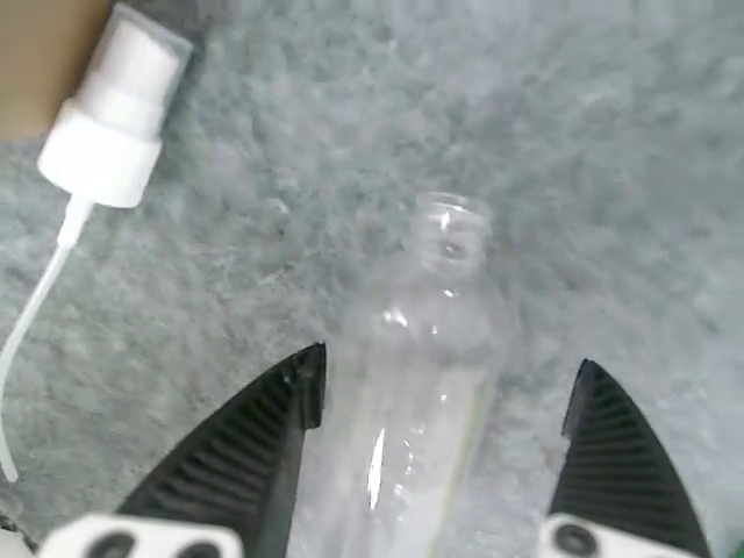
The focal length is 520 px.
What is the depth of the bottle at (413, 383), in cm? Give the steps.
Real size ≈ 5.2 cm
Edges: (336, 355), (486, 410)
Size in the image = sqrt((486 - 336)^2 + (410 - 355)^2) = 160 px
Depth = focal length * real size / size in the image = 520 * 5.2 / 160 = 16.9 cm
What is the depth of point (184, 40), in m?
0.122
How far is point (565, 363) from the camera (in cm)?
16.5
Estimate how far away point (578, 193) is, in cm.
14.4
